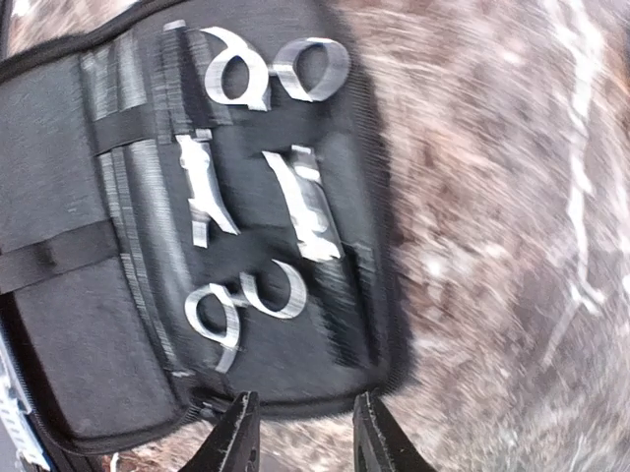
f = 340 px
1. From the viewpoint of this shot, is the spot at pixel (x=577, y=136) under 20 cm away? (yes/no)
yes
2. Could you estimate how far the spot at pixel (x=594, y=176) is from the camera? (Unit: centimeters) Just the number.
13.0
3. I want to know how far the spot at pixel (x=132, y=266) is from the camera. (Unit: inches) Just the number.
5.8
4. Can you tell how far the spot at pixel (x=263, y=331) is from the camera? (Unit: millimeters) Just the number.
150
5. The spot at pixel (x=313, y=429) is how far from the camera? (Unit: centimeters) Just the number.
16.4
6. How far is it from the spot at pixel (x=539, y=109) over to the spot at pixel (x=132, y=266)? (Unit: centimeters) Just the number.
21.3
